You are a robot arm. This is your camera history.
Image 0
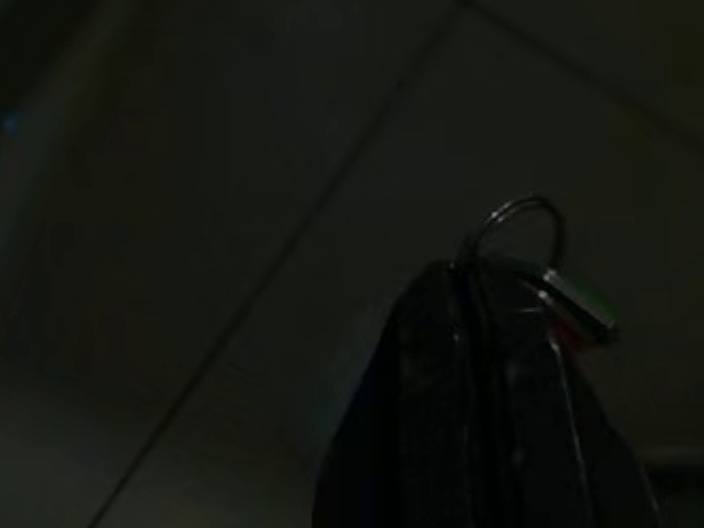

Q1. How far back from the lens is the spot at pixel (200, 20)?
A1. roughly 76 cm

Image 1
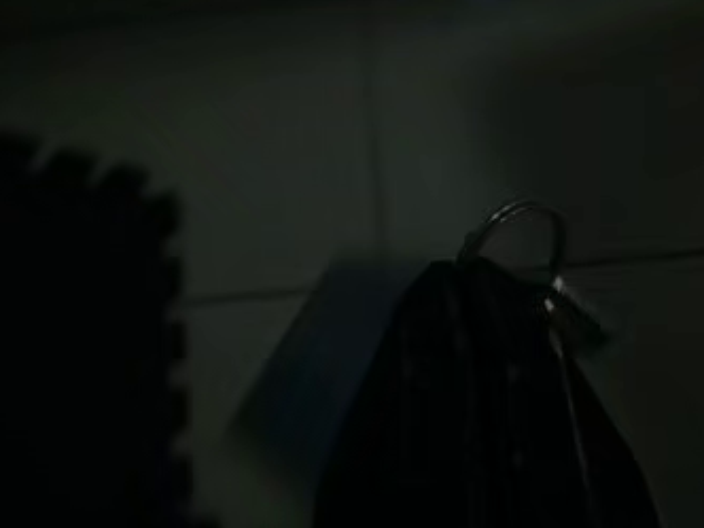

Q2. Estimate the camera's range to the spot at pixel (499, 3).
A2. roughly 72 cm

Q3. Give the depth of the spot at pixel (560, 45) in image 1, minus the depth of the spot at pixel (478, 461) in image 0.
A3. 64 cm

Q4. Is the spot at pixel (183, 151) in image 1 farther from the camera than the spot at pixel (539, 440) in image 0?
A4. yes

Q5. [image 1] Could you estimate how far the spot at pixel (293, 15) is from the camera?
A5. roughly 74 cm

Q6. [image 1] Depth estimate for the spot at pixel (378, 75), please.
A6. roughly 72 cm

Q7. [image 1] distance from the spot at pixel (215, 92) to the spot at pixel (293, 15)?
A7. roughly 10 cm

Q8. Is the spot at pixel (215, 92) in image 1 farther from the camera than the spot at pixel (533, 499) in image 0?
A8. yes

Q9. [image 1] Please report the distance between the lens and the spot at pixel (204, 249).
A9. roughly 71 cm

